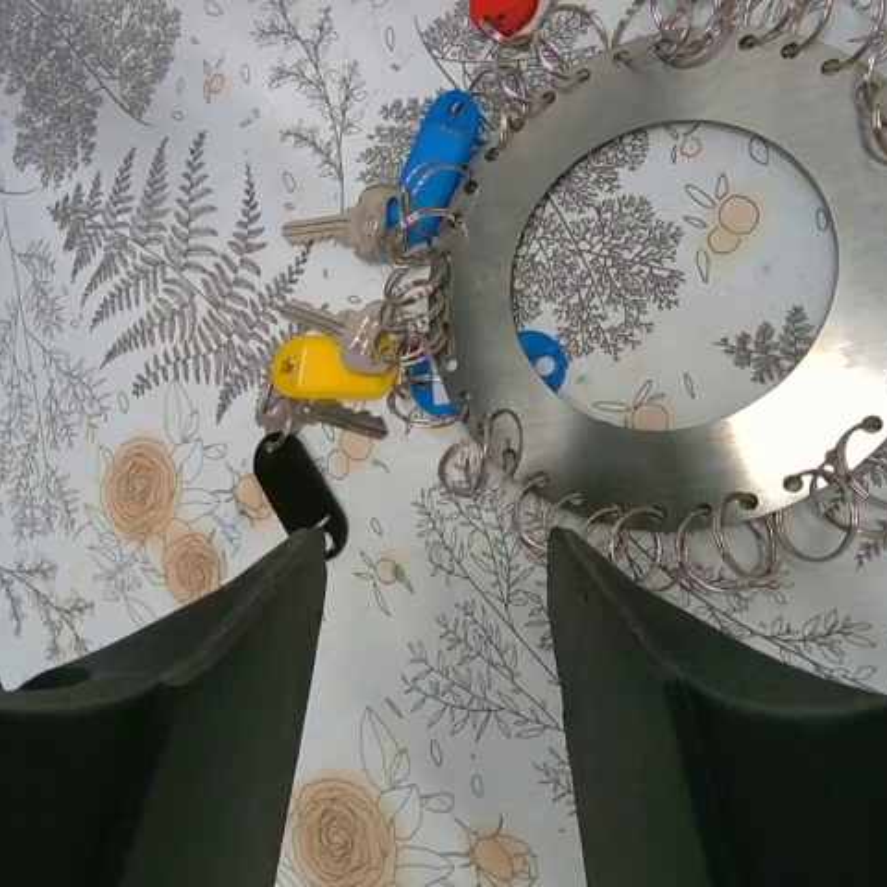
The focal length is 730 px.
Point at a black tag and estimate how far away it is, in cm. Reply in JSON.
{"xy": [302, 499], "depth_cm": 24.4}
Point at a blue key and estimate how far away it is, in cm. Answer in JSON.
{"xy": [446, 143], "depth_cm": 22.4}
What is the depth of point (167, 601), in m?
0.270
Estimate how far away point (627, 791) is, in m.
0.083
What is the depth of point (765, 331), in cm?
18.9
